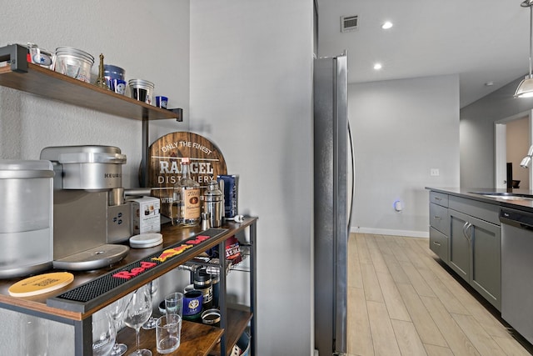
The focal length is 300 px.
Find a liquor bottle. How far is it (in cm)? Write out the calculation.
Location: (186, 198)
Endpoints: (185, 157), (188, 225)
Apparent size = √((188 − 185)² + (225 − 157)²) = 68 px
Actual size ≈ 28.1 cm
Depth = focal length × actual size ÷ apparent size = 300 × 28.1 ÷ 68 = 124.0 cm
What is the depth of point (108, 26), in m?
1.126
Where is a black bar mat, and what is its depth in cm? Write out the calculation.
Location: (127, 275)
Endpoints: (48, 305), (225, 228)
Apparent size = √((225 − 48)² + (305 − 228)²) = 193 px
Actual size ≈ 44.7 cm
Depth = focal length × actual size ÷ apparent size = 300 × 44.7 ÷ 193 = 69.5 cm
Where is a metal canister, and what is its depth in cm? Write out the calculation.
Location: (214, 203)
Endpoints: (211, 180), (216, 227)
Apparent size = √((216 − 211)² + (227 − 180)²) = 47 px
Actual size ≈ 19.6 cm
Depth = focal length × actual size ÷ apparent size = 300 × 19.6 ÷ 47 = 125.1 cm
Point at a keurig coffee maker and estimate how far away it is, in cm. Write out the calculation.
Location: (88, 206)
Endpoints: (85, 146), (92, 268)
Apparent size = √((92 − 85)² + (268 − 146)²) = 122 px
Actual size ≈ 33.9 cm
Depth = focal length × actual size ÷ apparent size = 300 × 33.9 ÷ 122 = 83.4 cm
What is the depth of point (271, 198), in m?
1.495
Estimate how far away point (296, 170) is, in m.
1.462
